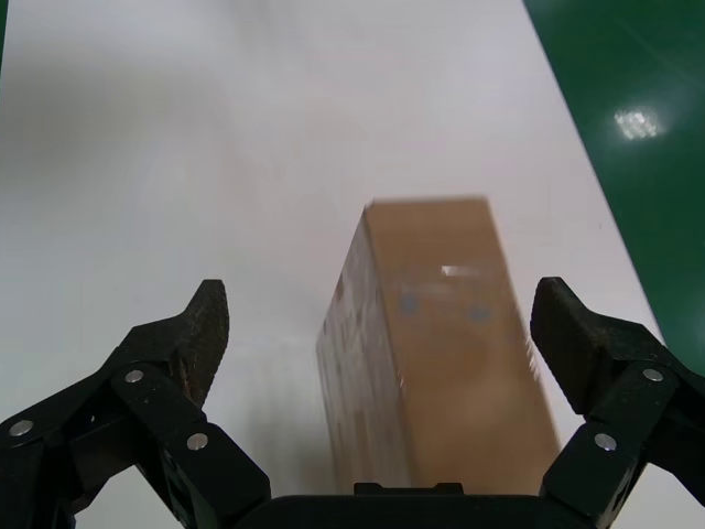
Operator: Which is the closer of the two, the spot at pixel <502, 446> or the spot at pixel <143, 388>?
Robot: spot at pixel <143, 388>
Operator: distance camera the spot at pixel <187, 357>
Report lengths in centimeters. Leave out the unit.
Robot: 11.4
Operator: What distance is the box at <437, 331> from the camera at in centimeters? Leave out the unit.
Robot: 17.3
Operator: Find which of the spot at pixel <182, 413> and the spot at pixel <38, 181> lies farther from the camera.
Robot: spot at pixel <38, 181>
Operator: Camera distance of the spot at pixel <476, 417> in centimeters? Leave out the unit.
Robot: 16.4
